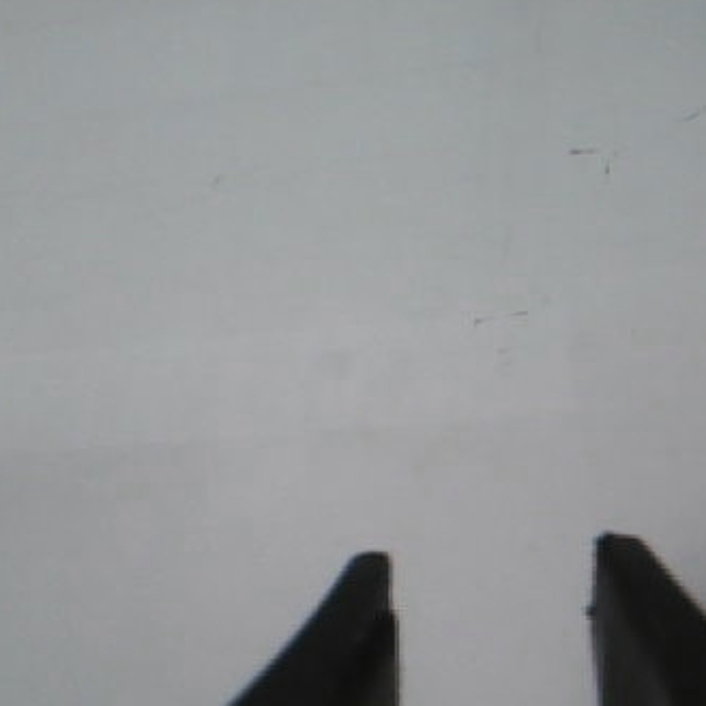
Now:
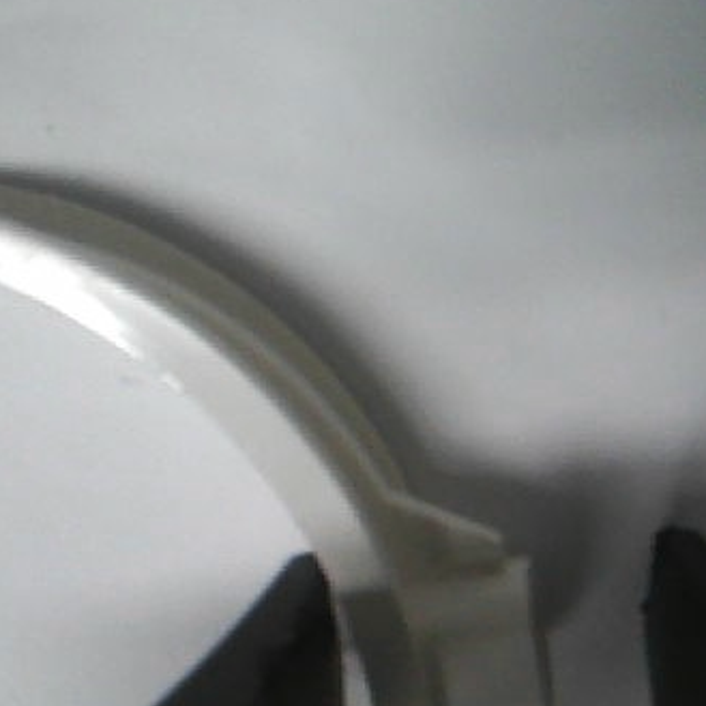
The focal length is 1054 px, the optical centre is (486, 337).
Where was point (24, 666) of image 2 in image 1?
out of view
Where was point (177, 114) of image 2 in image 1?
out of view
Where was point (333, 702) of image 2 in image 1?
on the gripper
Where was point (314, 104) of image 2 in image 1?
out of view
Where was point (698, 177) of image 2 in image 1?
out of view
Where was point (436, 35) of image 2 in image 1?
out of view
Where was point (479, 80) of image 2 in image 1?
out of view
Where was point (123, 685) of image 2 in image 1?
out of view
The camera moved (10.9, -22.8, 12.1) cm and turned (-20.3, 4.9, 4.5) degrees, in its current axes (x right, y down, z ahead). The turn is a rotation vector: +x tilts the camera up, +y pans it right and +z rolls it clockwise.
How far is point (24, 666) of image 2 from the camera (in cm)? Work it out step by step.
Match in image 1: out of view, so can't triangulate
Depth ≈ 13.4 cm
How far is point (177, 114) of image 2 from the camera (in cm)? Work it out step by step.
Match in image 1: out of view, so can't triangulate
Depth ≈ 11.9 cm
